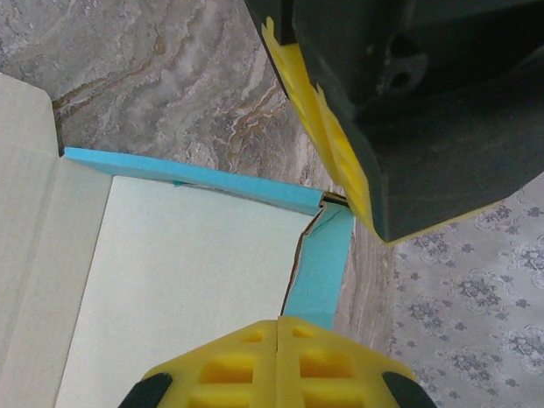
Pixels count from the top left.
The surface at (462,398): more than 0.4 meters from the lens or not? Write 1 for yes and 0 for no.
1

By how much does the camera's distance to the surface at (49,348) exceed its distance to the surface at (314,363)? Measure in meters.
about 0.087 meters

How long would a straight line from the surface at (469,329) to the surface at (80,79) be? Measure in meters.
about 0.526 meters

